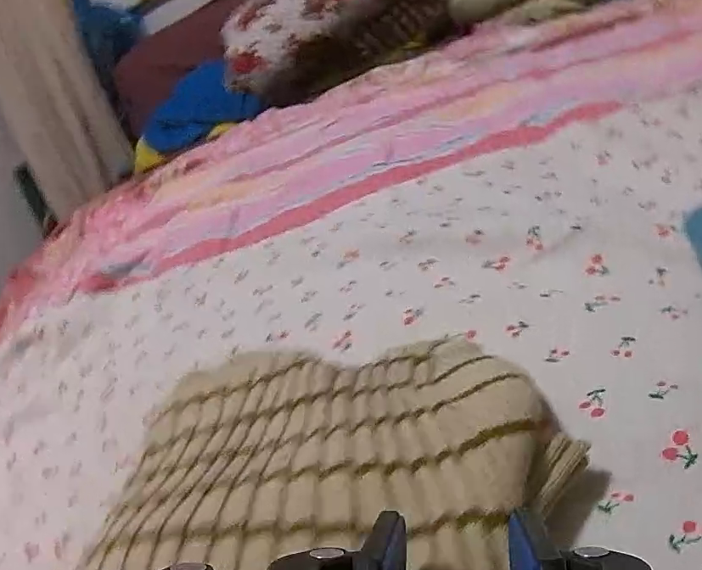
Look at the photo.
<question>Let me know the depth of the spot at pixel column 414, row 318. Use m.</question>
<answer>The spot at pixel column 414, row 318 appears at a camera distance of 0.369 m.</answer>
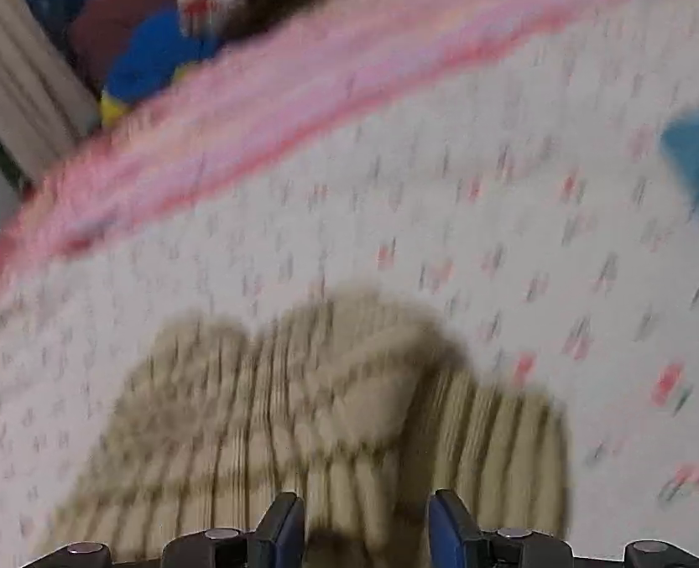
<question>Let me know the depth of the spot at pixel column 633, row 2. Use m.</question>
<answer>The spot at pixel column 633, row 2 appears at a camera distance of 0.450 m.</answer>
